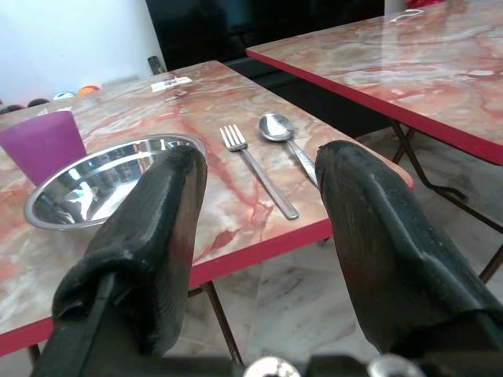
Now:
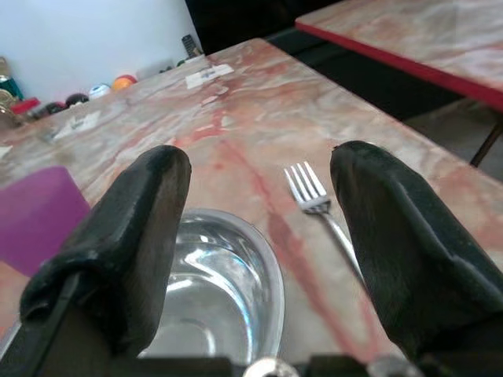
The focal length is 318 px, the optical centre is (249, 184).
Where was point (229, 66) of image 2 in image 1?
[189, 78]
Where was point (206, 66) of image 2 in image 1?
[169, 77]
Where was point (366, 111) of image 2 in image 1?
[283, 103]
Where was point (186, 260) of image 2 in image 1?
hidden
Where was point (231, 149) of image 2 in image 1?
[186, 125]
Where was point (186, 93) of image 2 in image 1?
[151, 95]
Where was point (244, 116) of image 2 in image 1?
[197, 108]
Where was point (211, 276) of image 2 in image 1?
hidden
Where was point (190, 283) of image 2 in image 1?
hidden
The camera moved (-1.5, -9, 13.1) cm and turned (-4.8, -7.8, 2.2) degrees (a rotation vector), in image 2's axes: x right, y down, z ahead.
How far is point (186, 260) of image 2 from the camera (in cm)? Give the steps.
Match in image 1: hidden, so can't triangulate
Depth by eye ≈ 19.8 cm
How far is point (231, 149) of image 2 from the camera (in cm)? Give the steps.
Match in image 1: (186, 125)
Lens distortion: small
Without the rotation = (186, 125) rotated by (4.8, 7.8, -2.2) degrees = (227, 100)
Parallax in y = 100 - 149 = -49 px
Pixels from centre = 100 - 184 = -84 px
Depth = (focal length · move down - pixels from centre · move ahead) / parallax = (318 · (-9) - (-84) · 13.1) / (-49) = (-2862 - (-1100.4)) / (-49) = -1761.6 / (-49) = 36.0 cm
